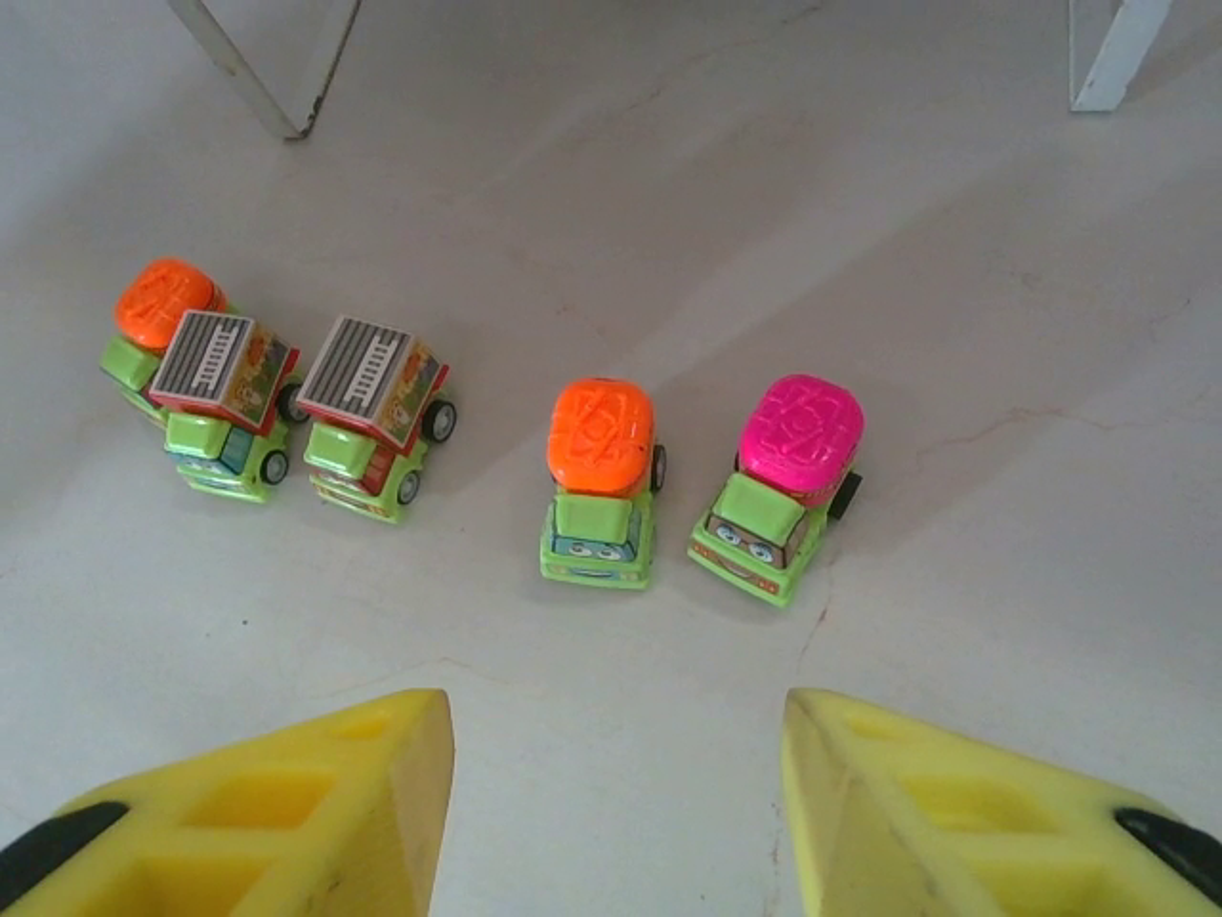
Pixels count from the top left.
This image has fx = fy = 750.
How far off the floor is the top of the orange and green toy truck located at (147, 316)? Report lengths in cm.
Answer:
3.7 cm
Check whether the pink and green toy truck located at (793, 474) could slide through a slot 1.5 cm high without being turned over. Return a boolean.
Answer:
false
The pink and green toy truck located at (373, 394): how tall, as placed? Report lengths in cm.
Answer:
3.7 cm
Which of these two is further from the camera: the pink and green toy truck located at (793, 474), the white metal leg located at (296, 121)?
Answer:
the white metal leg
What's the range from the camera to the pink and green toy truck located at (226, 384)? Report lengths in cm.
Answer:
21.2 cm
